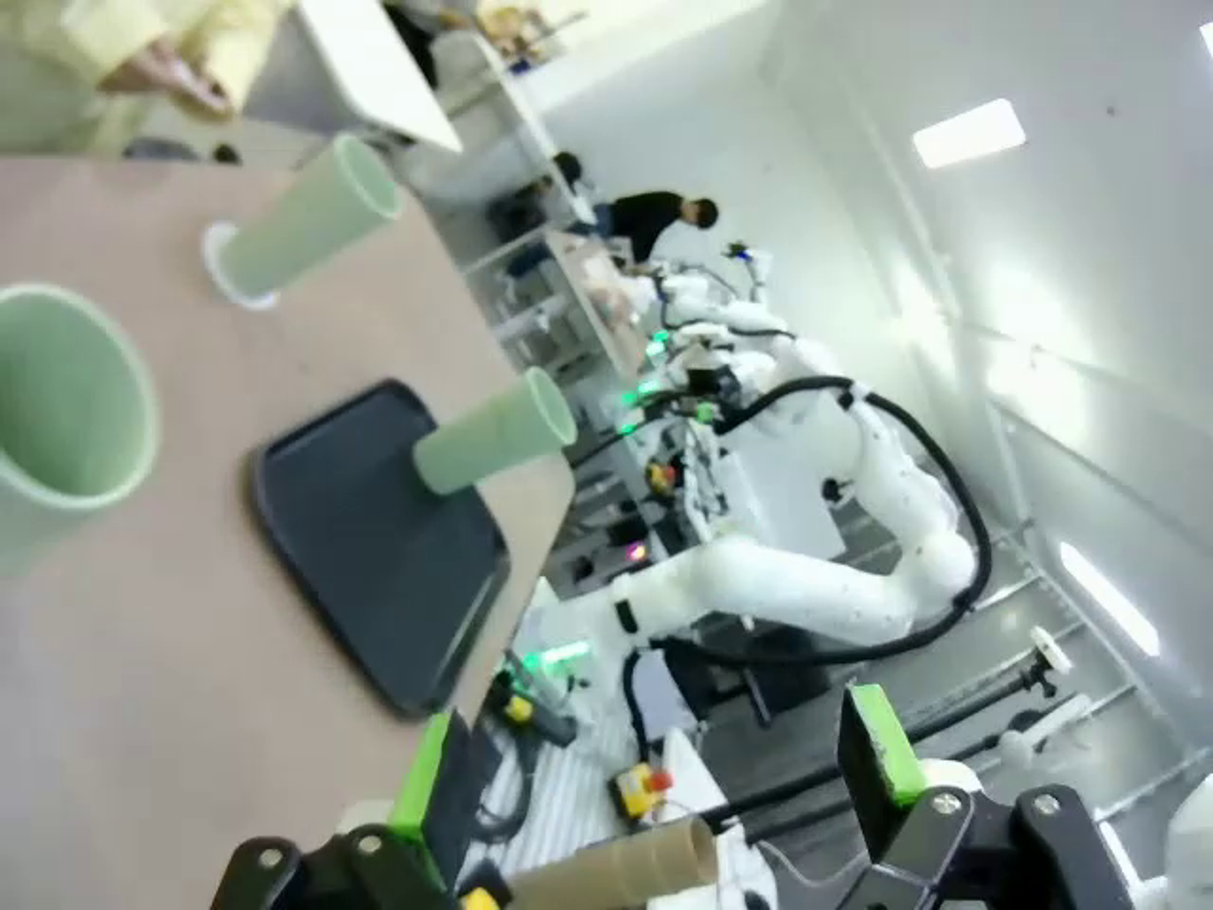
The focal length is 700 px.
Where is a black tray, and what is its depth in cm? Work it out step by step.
Pixel: (402, 567)
Endpoints: (314, 421), (462, 662)
Span in the image = √((462 - 314)² + (662 - 421)²) = 283 px
Physical span ≈ 26.0 cm
Depth = focal length × physical span / span in the image = 700 × 26.0 / 283 = 64.3 cm
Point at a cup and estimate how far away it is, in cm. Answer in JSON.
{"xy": [524, 425], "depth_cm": 68.7}
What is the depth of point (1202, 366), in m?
1.726
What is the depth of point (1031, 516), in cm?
361.1
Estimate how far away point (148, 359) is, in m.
0.419
